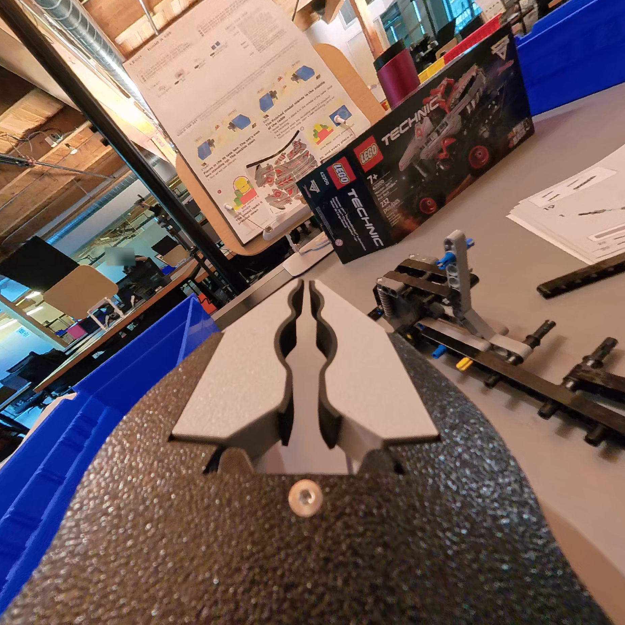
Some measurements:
(1) Which is farther away in this picture, pixel 400,374 or the lego set box seen at 422,168?
Solution: lego set box seen at 422,168
(2) What's the camera depth reading for the grey table seen at 576,484? (Unit: millimetres)
Solution: 112
(3) Which has the lower depth value, the loose black beam seen at 584,274 or the blue bin seen at 88,425?
Solution: loose black beam
(4) Which one is more distant from the lens: pixel 29,400 or pixel 98,318?
Solution: pixel 29,400
(5) How far away from the viewer does the instruction poster seen at 243,109 sit? (Unit: millimetres)
Solution: 463
